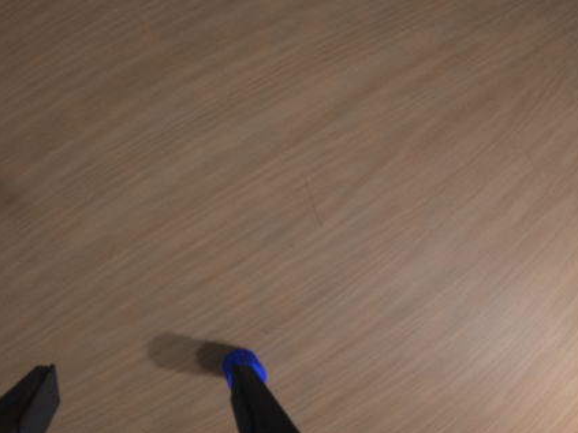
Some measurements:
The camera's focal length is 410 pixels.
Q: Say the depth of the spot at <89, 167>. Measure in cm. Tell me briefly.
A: Depth: 21.4 cm.
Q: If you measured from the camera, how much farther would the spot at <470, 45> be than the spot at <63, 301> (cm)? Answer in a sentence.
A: The spot at <470, 45> sits 8.2 cm further back.
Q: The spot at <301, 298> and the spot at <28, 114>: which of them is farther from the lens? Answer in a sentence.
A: The spot at <301, 298>, it's more distant.
